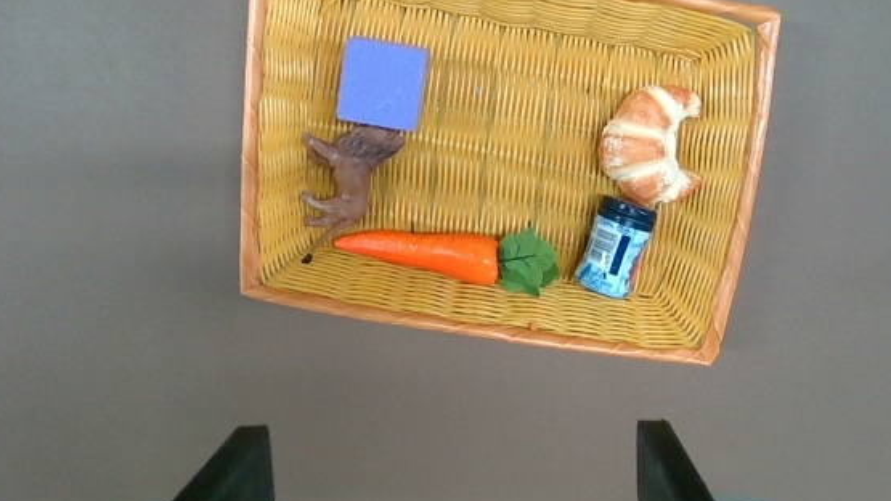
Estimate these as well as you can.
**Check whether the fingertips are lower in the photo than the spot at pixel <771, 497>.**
no

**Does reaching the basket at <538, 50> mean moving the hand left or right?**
right

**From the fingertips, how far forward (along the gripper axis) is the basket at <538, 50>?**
37.4 centimeters

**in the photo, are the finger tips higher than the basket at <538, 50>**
no

